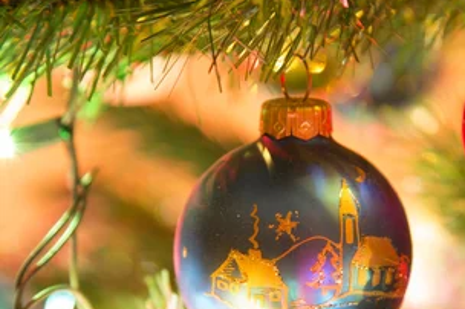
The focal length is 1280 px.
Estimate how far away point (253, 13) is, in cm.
31.9
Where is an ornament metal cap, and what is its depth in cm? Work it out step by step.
Pixel: (297, 113)
Endpoints: (262, 117), (331, 110)
Size in the image = √((331 − 262)² + (117 − 110)²) = 69 px
Physical size ≈ 1.9 cm
Distance = focal length × physical size ÷ size in the image = 1280 × 1.9 ÷ 69 = 35.2 cm
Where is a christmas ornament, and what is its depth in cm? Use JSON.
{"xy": [294, 247], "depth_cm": 33.3}
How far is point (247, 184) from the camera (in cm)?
33.8
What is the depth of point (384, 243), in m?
0.343
